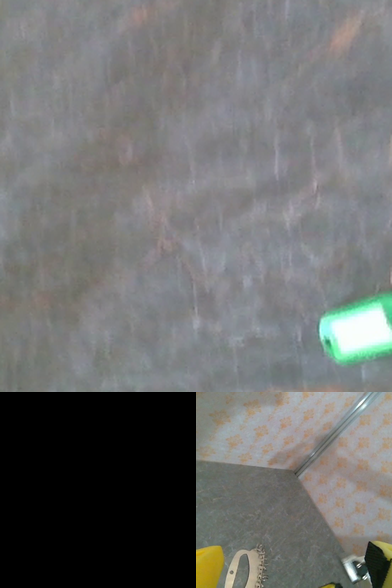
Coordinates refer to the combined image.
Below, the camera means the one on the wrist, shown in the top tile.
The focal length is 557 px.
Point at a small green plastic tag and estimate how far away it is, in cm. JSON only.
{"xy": [368, 330], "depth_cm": 21.4}
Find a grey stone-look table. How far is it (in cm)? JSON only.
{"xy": [135, 70], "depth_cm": 36.9}
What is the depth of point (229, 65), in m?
0.316
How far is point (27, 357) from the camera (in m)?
0.379
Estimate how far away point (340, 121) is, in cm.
26.3
